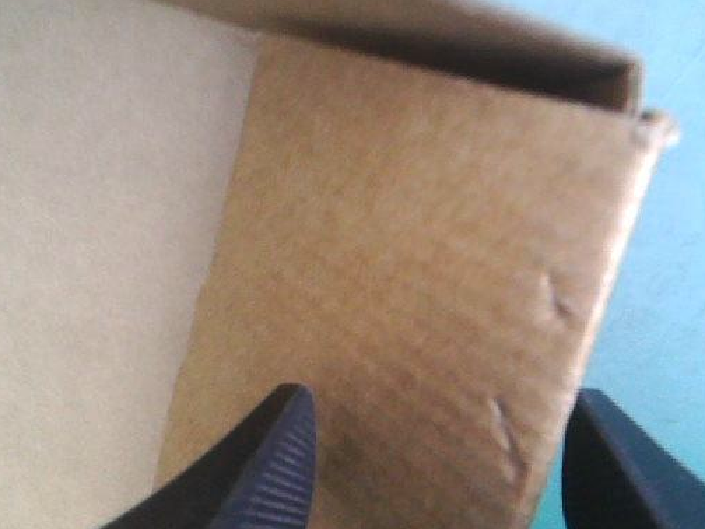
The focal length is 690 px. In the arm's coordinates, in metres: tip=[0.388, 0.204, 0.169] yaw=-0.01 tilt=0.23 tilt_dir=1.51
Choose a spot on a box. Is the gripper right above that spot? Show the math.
Box: pixel (435, 192)
Spot straight below the gripper: (439, 436)
Offset right in the picture ≈ -0.001 m
Offset up in the picture ≈ 0.043 m
Picture right, in the arm's axes = (cos(yaw), sin(yaw)) = (cos(-0.01), sin(-0.01)) = (1.000, -0.010)
Picture up, in the arm's axes = (-sin(yaw), cos(yaw)) = (0.010, 1.000)
Move = offset right · picture right + offset up · picture up = -0.001 · (1.000, -0.010) + 0.043 · (0.010, 1.000) = (-0.001, 0.043) m
Target = tip + move = (0.388, 0.204) + (-0.001, 0.043) = (0.387, 0.247) m
Length of the move = √((-0.001)² + 0.043²) = 0.043 m
Lined up (within 0.02 m)? 0.043 ≥ 0.02, so no
